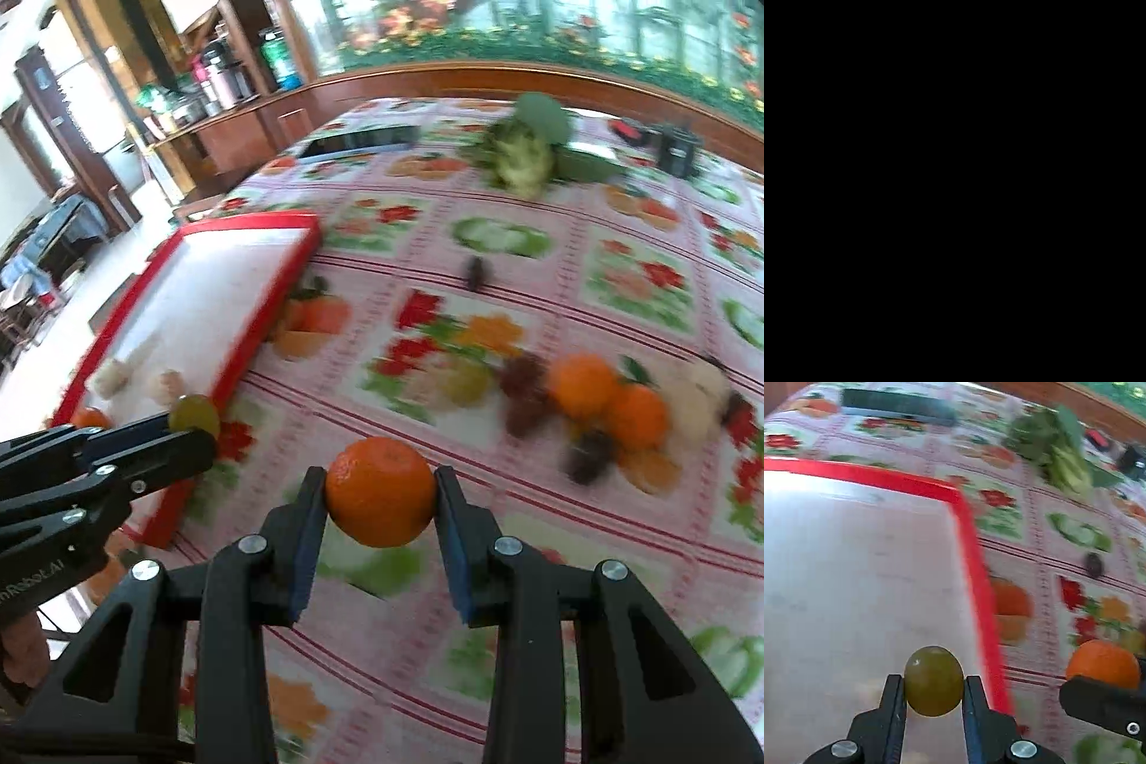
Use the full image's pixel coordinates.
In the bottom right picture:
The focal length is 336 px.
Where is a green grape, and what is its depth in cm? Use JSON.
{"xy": [933, 681], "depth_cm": 11.2}
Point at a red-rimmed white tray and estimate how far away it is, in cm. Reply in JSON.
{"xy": [851, 470], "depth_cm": 26.3}
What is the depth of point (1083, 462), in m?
0.390
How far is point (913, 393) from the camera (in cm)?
47.3
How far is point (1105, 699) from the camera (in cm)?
11.7
